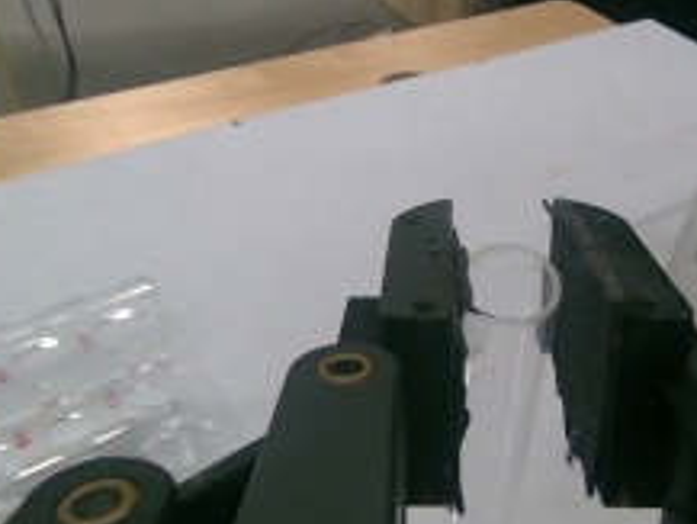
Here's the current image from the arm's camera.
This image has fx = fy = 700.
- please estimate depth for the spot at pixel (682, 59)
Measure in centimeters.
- 54 cm.
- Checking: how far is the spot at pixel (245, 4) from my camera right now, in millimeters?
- 2161 mm.
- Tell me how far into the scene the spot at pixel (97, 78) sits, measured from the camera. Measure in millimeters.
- 1785 mm.
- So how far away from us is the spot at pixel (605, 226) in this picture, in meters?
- 0.10 m.
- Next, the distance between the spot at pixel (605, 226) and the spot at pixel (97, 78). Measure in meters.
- 1.86 m.
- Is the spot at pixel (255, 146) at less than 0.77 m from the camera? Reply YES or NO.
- YES.
